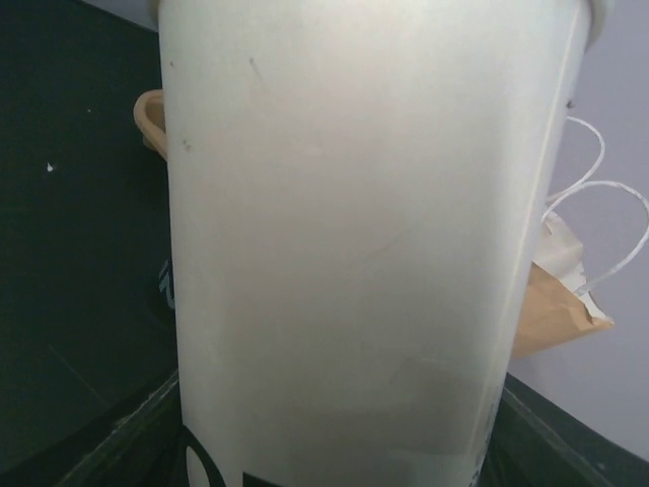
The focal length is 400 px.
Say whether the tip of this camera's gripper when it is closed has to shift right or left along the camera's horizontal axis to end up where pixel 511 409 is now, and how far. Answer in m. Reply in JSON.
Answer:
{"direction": "right", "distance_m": 0.031}

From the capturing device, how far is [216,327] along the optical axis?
0.07 meters

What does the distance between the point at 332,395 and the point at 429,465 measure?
0.83 inches

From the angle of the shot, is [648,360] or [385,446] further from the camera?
[648,360]

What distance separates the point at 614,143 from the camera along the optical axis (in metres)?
0.54

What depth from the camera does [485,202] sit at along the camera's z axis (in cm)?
5.5

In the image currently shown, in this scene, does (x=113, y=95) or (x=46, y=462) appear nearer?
(x=46, y=462)

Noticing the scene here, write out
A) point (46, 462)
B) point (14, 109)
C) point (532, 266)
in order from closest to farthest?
point (46, 462) → point (532, 266) → point (14, 109)

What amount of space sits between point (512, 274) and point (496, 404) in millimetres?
28

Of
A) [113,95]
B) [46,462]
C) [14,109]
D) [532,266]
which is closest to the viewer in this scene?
[46,462]

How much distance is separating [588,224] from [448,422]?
604 millimetres

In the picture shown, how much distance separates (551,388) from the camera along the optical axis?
1.863 feet

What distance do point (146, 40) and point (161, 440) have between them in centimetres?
58.2

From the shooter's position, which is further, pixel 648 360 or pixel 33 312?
pixel 648 360

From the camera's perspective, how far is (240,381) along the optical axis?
66mm

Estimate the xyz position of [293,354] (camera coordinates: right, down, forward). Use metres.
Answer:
(-0.004, 0.017, 0.062)

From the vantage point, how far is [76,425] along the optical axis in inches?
11.49

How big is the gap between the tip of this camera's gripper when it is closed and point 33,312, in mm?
311

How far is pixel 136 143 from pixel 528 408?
464mm

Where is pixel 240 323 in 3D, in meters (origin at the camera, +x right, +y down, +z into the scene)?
(-0.013, 0.013, 0.064)

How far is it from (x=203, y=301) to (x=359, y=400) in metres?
0.03

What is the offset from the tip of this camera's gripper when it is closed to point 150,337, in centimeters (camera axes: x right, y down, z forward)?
(-15.5, 5.0, 26.0)

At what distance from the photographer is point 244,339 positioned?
64mm

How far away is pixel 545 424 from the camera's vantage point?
61 millimetres

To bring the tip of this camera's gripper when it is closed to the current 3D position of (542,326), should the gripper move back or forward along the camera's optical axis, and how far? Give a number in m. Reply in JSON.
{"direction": "forward", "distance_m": 0.237}

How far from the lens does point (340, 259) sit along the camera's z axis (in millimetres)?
57

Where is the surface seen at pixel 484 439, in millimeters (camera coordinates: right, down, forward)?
(33, 39, 78)
